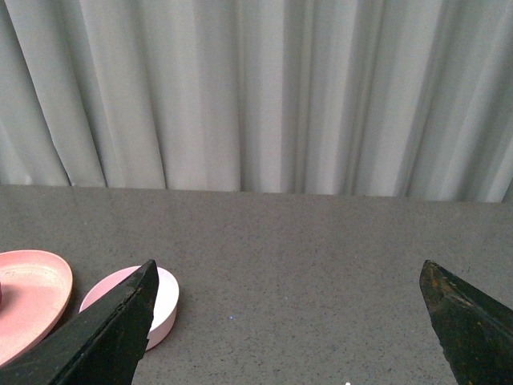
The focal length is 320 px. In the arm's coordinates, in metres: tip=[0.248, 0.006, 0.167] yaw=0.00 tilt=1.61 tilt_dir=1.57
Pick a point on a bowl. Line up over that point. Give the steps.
Bowl: at (169, 301)
Spot straight below the gripper: below the picture
Error right in the picture ≈ -0.133 m
Error up in the picture ≈ 0.235 m
Picture right, in the arm's axes = (cos(yaw), sin(yaw)) = (cos(0.00), sin(0.00)) = (1.000, 0.000)
Picture up, in the arm's axes = (-sin(yaw), cos(yaw)) = (0.000, 1.000)
Move = error right * picture right + error up * picture up = -0.133 * (1.000, 0.000) + 0.235 * (0.000, 1.000) = (-0.133, 0.235) m
Target = tip + move = (0.248, 0.006) + (-0.133, 0.235) = (0.115, 0.241) m
Distance to move = sqrt((-0.133)^2 + 0.235^2) = 0.270 m
Already lined up (within 0.02 m)? 0.270 >= 0.02, so no
